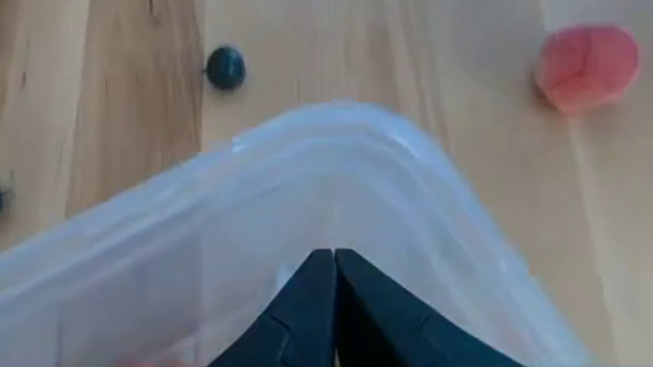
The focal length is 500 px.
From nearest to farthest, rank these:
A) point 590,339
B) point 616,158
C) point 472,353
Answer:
point 472,353
point 590,339
point 616,158

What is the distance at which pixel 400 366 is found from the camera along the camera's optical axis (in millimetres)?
61

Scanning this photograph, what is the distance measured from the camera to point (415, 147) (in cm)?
18.2

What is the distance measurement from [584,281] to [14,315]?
19.0 cm

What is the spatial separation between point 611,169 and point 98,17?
0.670 feet

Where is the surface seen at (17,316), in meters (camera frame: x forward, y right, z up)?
(0.149, -0.097, -0.042)

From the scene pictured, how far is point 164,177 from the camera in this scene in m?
0.17

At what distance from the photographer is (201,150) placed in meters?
0.17

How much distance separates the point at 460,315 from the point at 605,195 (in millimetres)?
75

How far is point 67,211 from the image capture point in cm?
16.1

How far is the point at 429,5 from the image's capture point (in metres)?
0.21

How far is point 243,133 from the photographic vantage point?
17.6 cm

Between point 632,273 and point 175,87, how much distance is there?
0.18 meters

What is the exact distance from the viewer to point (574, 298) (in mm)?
177

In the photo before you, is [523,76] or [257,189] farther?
[523,76]

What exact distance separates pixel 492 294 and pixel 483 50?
97mm

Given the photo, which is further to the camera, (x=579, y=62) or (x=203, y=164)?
(x=579, y=62)

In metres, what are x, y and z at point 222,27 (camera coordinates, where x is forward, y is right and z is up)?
(0.191, -0.041, 0.061)

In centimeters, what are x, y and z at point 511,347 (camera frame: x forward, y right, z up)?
(16.5, 5.9, -5.3)

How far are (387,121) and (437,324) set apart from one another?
0.399 ft

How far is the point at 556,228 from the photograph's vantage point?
0.18m

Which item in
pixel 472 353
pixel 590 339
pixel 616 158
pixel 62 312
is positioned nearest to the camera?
pixel 472 353

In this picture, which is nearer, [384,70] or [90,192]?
[90,192]
